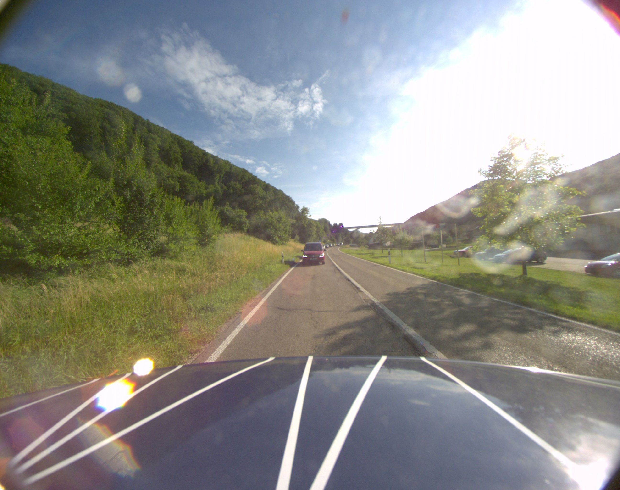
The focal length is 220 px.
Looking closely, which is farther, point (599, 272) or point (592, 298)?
point (599, 272)

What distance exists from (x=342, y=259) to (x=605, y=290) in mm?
15935

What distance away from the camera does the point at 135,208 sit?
8559 mm

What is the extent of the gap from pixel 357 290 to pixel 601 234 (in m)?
42.1

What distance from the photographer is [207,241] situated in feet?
50.9

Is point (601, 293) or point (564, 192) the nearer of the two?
point (601, 293)

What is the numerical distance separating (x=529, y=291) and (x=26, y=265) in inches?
580

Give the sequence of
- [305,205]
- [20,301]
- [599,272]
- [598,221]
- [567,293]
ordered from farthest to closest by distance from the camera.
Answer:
[305,205]
[598,221]
[599,272]
[567,293]
[20,301]

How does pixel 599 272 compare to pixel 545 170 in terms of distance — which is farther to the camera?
pixel 599 272

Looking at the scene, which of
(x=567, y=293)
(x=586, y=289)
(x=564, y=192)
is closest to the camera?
(x=567, y=293)

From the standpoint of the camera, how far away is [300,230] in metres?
74.2

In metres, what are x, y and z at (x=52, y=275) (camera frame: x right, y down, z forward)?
(-6.98, 0.77, 5.87)

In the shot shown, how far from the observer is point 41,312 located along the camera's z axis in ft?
12.8

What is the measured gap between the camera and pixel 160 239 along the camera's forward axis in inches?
377

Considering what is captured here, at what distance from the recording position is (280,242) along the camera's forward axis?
3667cm

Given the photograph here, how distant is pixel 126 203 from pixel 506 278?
17.0 metres

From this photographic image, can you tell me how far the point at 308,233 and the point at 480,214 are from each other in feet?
213

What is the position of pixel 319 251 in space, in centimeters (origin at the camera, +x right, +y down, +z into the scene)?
(67, 34, 1753)

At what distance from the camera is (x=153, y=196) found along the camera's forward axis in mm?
9800

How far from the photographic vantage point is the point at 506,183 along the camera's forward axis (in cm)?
1144

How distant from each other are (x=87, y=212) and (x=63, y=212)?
25.4 inches

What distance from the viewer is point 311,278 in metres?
10.9

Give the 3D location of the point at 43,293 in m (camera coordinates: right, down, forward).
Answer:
(-6.68, 1.16, 5.43)
